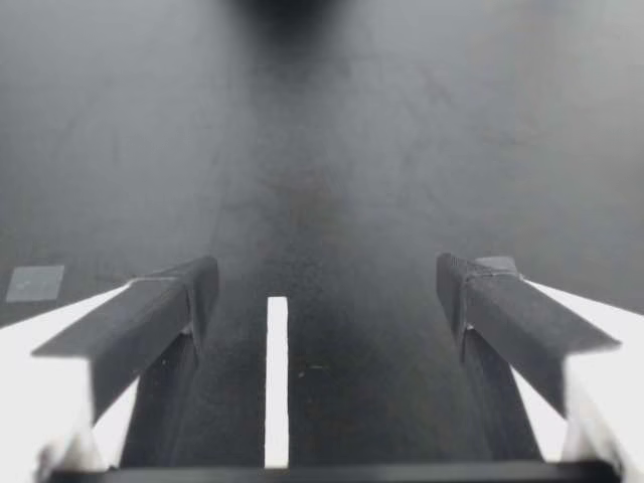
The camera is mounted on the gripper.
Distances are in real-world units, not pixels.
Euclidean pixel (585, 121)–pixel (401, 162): 12 cm
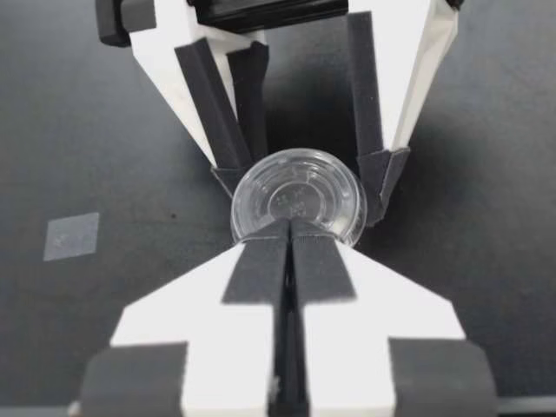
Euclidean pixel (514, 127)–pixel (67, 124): 20 cm
